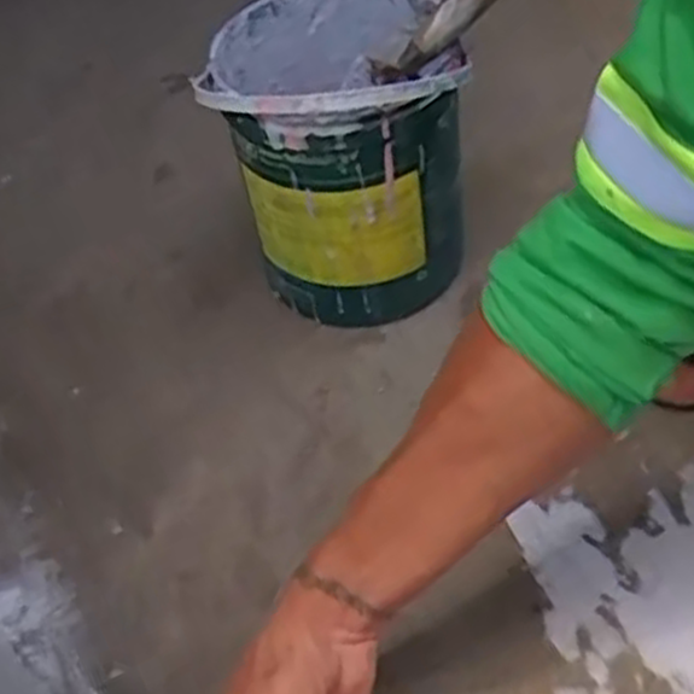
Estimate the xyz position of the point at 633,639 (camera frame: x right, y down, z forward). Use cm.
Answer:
(16.9, 17.2, 57.7)

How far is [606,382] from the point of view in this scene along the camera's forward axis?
416mm

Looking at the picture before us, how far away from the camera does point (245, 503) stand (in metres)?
0.67

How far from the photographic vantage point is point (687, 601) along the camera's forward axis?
59.4cm

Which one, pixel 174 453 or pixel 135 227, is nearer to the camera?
pixel 174 453

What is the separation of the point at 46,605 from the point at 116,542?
0.06m

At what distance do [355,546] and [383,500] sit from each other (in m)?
0.03

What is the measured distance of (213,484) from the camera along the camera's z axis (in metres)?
0.68

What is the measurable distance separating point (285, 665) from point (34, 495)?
11.50 inches

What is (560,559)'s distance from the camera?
2.017 feet

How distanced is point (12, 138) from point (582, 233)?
0.92 m

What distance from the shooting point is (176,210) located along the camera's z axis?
87.0cm

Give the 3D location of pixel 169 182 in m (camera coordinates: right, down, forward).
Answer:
(-0.165, -0.153, 0.893)

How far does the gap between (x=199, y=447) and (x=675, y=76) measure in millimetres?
462

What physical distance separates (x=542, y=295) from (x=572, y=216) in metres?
0.04

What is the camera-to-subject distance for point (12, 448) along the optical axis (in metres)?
0.71

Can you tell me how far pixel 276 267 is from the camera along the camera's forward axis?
749 millimetres

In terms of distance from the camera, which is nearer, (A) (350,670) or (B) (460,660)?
(A) (350,670)

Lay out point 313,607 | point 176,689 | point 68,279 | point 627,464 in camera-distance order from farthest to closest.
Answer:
point 68,279 > point 627,464 > point 176,689 > point 313,607

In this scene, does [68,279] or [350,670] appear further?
[68,279]

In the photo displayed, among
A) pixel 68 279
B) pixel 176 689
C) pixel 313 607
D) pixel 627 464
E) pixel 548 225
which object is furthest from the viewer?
pixel 68 279

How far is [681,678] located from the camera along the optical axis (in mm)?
559

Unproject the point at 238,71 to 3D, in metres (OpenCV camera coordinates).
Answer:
(-0.082, -0.209, 0.728)
